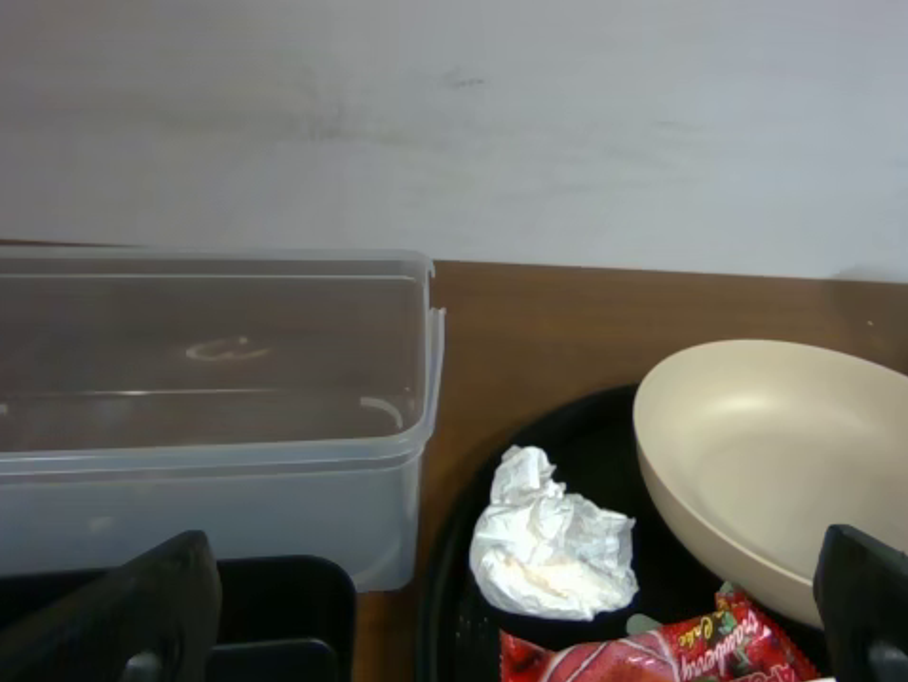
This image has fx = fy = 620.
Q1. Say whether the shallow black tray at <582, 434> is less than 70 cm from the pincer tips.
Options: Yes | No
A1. Yes

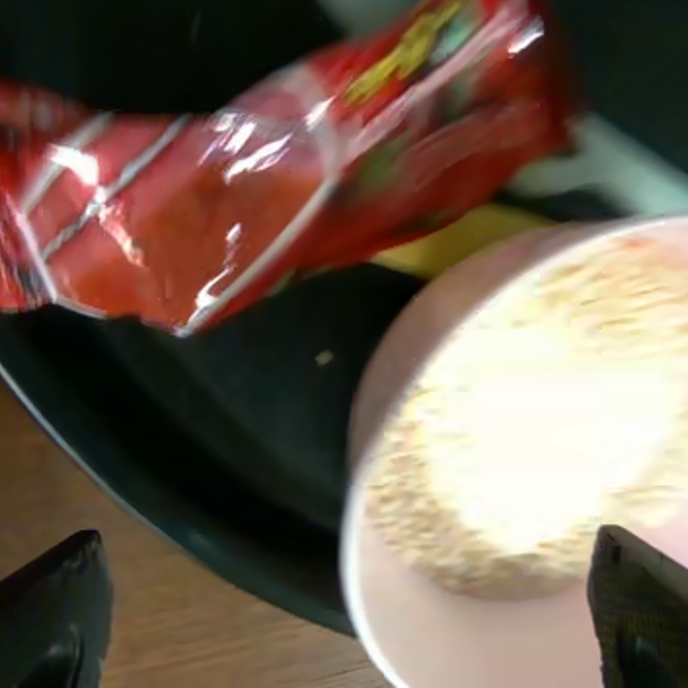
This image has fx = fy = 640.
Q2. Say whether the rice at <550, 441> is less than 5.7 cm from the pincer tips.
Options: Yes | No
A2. No

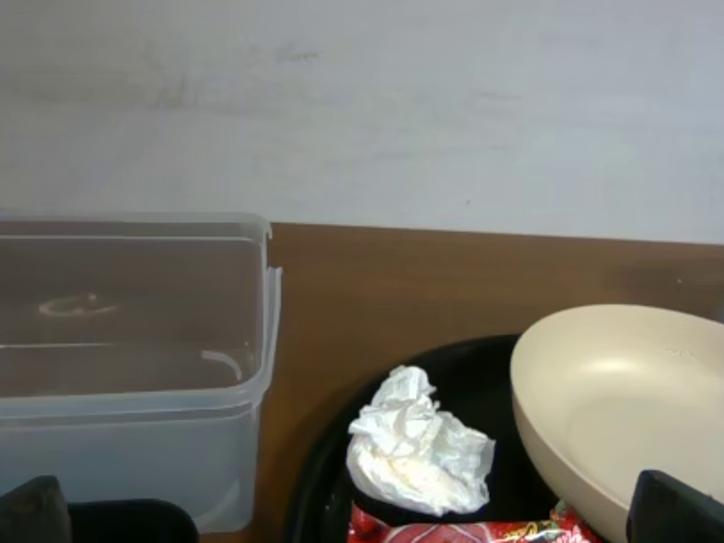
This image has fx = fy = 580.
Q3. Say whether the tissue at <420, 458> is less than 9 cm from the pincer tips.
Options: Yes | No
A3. No

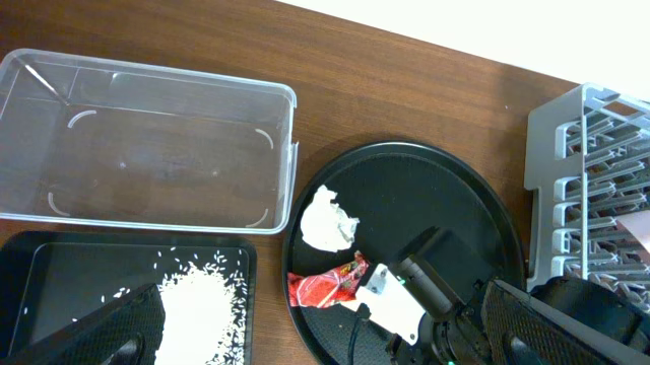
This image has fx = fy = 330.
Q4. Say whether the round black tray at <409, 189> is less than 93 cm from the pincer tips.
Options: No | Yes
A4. Yes

